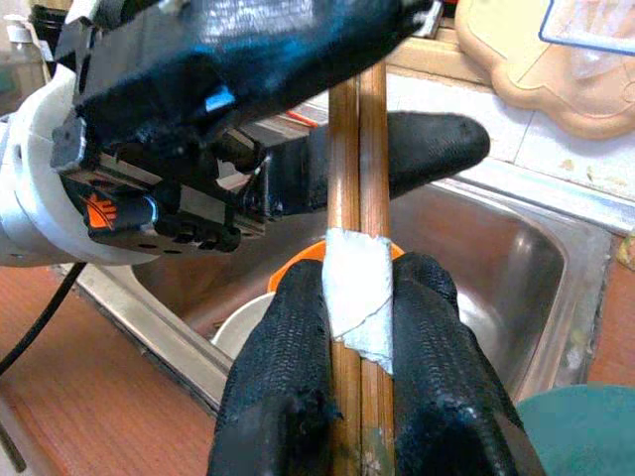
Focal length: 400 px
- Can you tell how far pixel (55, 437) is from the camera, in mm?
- 204 mm
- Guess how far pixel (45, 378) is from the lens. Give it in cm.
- 23.4 cm
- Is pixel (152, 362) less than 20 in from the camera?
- yes
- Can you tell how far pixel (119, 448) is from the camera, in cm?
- 20.2 cm
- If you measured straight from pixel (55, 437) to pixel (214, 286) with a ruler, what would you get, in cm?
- 28.2 cm
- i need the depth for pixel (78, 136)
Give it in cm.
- 8.7 cm
